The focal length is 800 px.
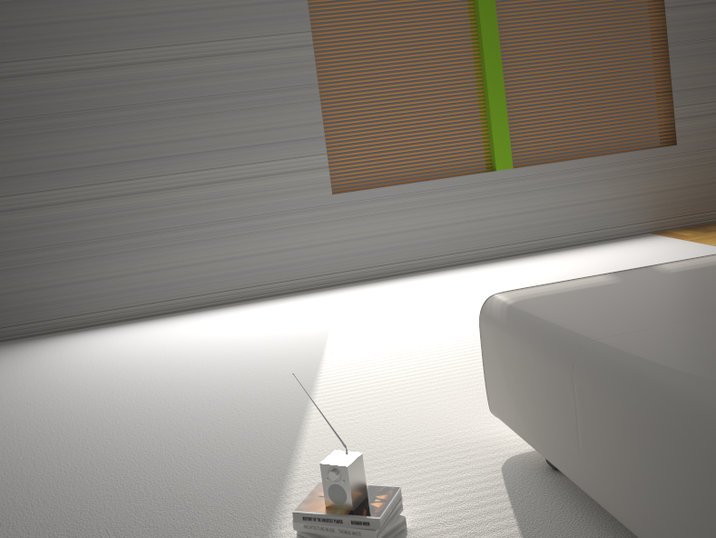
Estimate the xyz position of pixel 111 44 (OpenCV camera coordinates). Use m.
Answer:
(-1.66, -1.51, 5.27)

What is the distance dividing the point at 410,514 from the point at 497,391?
52 centimetres

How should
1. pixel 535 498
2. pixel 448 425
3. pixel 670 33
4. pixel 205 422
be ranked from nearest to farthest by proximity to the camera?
pixel 535 498 < pixel 448 425 < pixel 205 422 < pixel 670 33

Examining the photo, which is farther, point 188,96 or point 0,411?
point 188,96

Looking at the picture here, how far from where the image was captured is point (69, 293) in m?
5.46

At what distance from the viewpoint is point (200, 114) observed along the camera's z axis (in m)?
5.47

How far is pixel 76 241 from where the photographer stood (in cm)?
542

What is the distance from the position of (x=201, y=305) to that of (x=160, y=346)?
36.5 inches

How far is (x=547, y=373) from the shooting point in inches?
90.2

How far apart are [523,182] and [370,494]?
4.10 metres

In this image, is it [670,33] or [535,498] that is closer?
[535,498]

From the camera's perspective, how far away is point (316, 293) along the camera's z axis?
5.71 m

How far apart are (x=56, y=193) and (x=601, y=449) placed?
432 centimetres

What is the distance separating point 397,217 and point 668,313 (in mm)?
3680

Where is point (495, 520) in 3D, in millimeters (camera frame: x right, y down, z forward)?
(387, 705, 2345)

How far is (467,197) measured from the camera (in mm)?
5982

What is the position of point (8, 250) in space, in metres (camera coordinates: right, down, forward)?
(-2.33, -0.12, 5.33)

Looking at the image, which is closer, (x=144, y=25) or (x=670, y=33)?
(x=144, y=25)

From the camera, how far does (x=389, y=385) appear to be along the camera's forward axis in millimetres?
3581

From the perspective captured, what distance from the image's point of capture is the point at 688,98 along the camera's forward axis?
247 inches

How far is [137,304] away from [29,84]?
5.37 ft

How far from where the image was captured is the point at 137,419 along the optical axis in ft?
11.7

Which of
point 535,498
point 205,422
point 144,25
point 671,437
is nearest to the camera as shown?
point 671,437
